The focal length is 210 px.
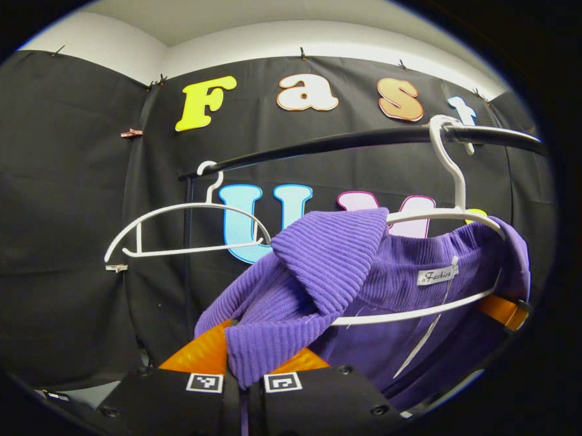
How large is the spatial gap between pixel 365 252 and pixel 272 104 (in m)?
0.804

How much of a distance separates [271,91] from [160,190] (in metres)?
0.681

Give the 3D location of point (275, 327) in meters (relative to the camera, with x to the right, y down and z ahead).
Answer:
(-0.004, 0.056, 0.082)

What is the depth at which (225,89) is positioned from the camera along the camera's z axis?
0.737 m

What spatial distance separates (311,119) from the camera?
2.256 feet

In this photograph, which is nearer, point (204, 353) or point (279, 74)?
point (204, 353)

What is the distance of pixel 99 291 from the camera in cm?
58.4

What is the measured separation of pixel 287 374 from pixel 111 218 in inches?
40.63

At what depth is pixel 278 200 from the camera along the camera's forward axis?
693mm

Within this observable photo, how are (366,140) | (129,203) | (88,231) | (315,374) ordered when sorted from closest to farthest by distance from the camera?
(315,374) → (366,140) → (88,231) → (129,203)

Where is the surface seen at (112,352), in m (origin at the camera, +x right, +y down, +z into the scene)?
(-0.841, 0.804, 0.539)

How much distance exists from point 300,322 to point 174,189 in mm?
844

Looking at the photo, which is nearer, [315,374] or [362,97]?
[315,374]

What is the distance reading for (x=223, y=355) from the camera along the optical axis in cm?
7.4

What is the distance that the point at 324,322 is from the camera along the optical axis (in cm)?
8.6

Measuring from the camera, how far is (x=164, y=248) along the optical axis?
75.4 centimetres

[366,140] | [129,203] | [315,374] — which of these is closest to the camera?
[315,374]

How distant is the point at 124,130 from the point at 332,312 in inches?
47.43

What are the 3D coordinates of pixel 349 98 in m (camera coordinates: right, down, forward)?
(0.261, -0.521, 0.671)

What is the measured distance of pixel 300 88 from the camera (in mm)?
695

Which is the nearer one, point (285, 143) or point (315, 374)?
point (315, 374)

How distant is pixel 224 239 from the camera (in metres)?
0.719

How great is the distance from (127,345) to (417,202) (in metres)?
1.492
